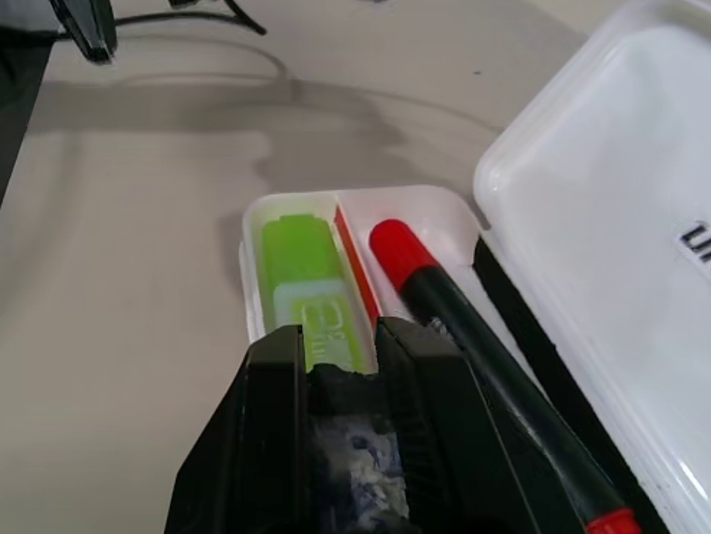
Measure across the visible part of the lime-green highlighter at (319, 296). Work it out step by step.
True size ≈ 2.6 cm
Edge pixels: (268, 312), (347, 288)
Size in pixels = √((347 - 268)² + (312 - 288)²) = 83 px
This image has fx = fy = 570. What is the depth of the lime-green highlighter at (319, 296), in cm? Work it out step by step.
Depth = focal length · true size / size in pixels = 570 · 2.6 / 83 = 17.9 cm
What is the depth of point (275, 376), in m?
0.079
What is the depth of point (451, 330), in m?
0.176
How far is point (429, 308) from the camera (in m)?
0.184
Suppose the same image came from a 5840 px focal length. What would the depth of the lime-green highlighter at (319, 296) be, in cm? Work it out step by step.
Depth = focal length · true size / size in pixels = 5840 · 2.6 / 83 = 182.9 cm
